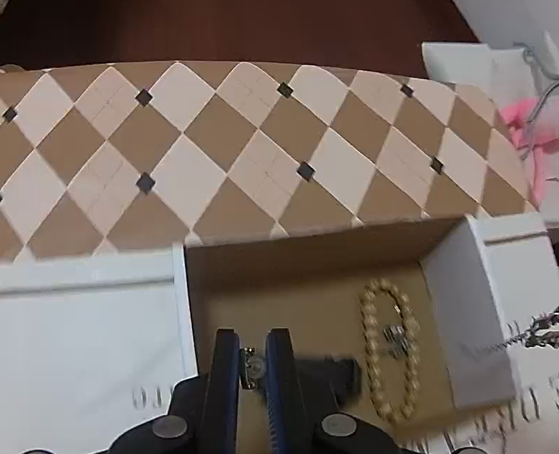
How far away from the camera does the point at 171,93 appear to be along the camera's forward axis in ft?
1.144

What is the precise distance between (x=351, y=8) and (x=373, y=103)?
0.989 metres

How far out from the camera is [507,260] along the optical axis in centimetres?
33.5

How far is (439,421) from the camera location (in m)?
0.268

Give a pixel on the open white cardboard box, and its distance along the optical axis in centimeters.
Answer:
(472, 314), 25.7 centimeters

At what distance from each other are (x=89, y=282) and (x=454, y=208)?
291 mm

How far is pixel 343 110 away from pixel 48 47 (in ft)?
3.065

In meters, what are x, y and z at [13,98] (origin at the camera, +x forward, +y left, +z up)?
(0.322, 0.235, 0.116)

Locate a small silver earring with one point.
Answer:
(249,370)

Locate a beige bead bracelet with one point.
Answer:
(389, 356)

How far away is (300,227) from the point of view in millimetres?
315

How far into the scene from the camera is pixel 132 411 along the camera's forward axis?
24.1 centimetres

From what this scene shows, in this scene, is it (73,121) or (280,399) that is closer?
(280,399)

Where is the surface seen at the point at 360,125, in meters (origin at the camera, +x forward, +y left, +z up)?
(0.367, -0.071, 0.088)

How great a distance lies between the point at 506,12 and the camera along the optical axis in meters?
0.947

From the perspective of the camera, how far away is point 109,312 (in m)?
0.264

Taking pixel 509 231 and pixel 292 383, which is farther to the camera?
pixel 509 231

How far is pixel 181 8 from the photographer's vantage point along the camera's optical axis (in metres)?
1.067

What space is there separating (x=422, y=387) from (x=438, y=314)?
0.054 metres
